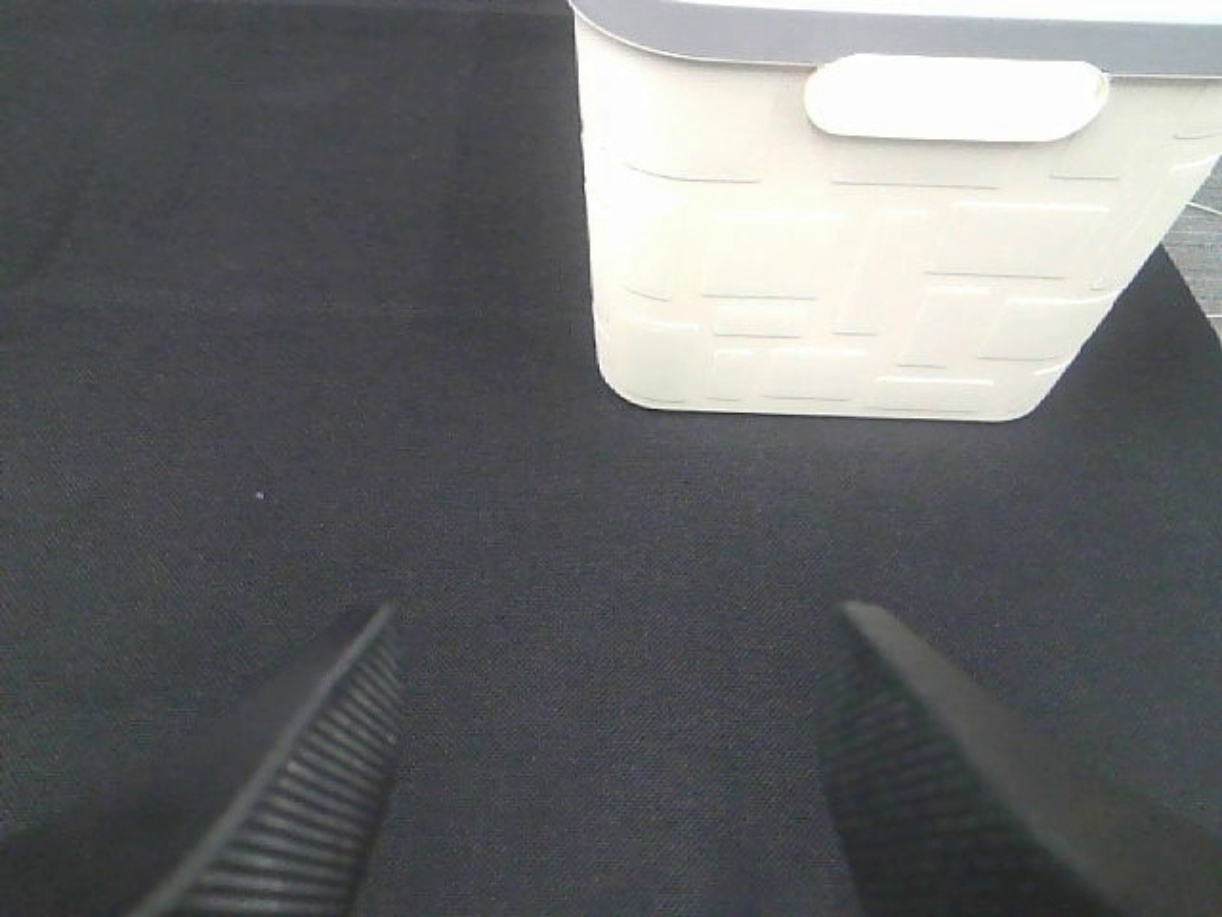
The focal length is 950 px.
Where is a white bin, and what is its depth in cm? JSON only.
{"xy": [841, 228], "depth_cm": 34.5}
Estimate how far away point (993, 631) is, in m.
0.382
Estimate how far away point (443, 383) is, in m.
0.454
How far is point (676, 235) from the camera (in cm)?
35.3
